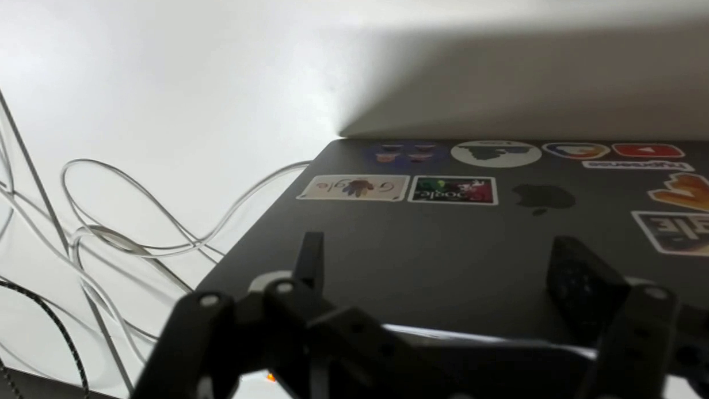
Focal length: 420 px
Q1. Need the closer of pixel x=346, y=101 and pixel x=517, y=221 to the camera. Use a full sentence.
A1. Out of pixel x=346, y=101 and pixel x=517, y=221, closest to the camera is pixel x=517, y=221.

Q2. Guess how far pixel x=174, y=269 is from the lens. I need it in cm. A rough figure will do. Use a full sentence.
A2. In camera coordinates, pixel x=174, y=269 has a depth of 50 centimetres.

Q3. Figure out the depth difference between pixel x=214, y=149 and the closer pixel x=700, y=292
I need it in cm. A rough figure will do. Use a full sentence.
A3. Along the optical axis, pixel x=214, y=149 lies beyond pixel x=700, y=292 by 25 centimetres.

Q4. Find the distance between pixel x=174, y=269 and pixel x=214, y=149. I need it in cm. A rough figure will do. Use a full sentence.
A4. Pixel x=214, y=149 lies at a distance from pixel x=174, y=269 of about 18 centimetres.

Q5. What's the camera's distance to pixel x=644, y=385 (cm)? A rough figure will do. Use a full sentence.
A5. Relative to the camera, pixel x=644, y=385 sits at a depth of 7 centimetres.

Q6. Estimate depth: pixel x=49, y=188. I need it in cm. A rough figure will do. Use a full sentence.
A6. By my estimate, pixel x=49, y=188 is 48 centimetres from the camera.

